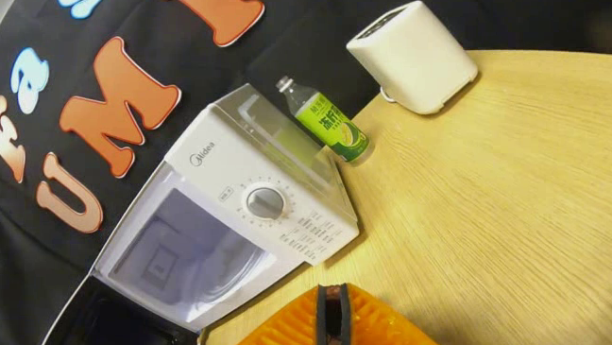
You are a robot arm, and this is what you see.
* **distance from camera to the white toaster (centimeters):** 35.8
* **white microwave pixel:** (260, 183)
* **green bottle pixel:** (331, 127)
